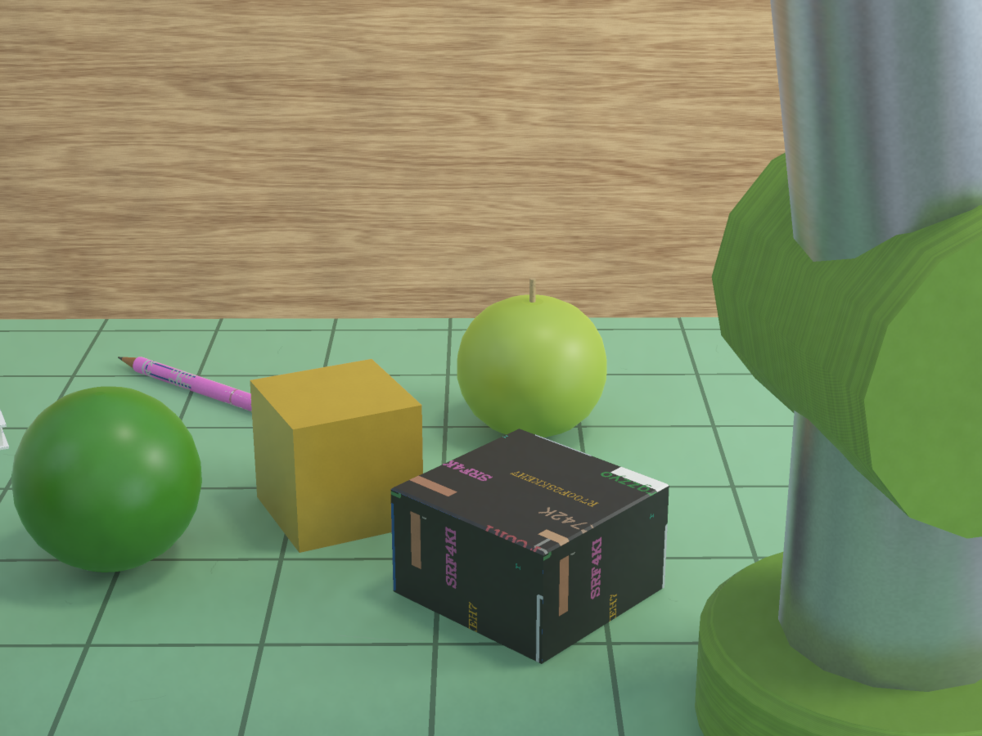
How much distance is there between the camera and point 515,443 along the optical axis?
1.952 feet

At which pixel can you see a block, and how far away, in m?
(333,451), 0.597 m

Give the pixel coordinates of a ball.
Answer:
(106, 478)

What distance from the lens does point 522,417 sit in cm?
67.2

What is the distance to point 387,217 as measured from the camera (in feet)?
3.687

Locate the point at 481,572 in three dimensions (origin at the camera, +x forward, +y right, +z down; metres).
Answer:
(0.542, -0.003, 0.068)

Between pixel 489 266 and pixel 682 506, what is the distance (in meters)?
0.519

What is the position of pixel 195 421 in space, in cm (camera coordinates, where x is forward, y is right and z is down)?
(71.5, -12.9, 2.3)

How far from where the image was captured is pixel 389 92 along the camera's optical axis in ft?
3.578

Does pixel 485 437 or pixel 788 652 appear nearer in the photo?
pixel 788 652

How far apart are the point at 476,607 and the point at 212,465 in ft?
0.561

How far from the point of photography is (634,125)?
43.31 inches

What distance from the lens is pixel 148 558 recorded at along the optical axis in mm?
579

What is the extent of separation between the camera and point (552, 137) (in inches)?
43.43

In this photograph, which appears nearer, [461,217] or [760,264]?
[760,264]

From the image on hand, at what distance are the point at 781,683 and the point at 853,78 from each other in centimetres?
17.4

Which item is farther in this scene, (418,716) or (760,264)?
(418,716)

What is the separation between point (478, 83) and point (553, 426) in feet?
1.523

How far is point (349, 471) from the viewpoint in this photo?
0.603 metres
